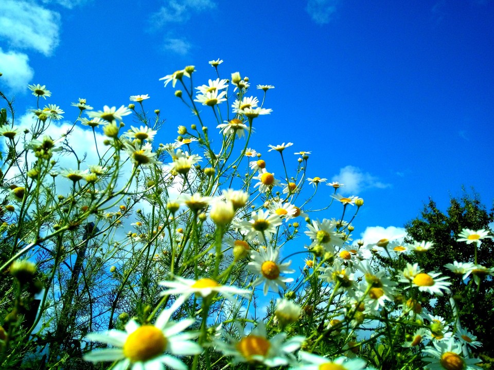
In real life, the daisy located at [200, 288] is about 0.03 metres long.
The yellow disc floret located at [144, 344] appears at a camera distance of 0.13 metres.
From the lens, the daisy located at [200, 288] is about 0.15 metres away.
